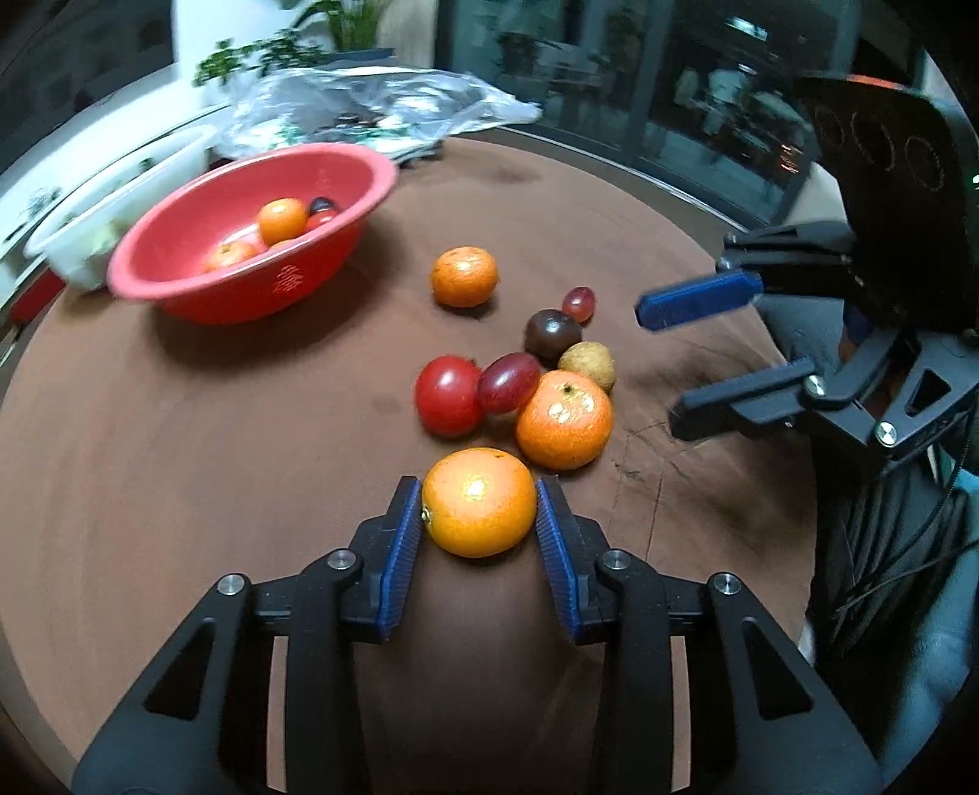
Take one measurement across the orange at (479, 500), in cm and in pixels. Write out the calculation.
True size ≈ 3.6 cm
Edge pixels: (479, 447), (479, 558)
Size in the image = 558 − 447 = 111 px
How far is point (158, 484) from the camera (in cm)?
12.7
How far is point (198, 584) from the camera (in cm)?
10.7
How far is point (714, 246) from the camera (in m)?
1.334
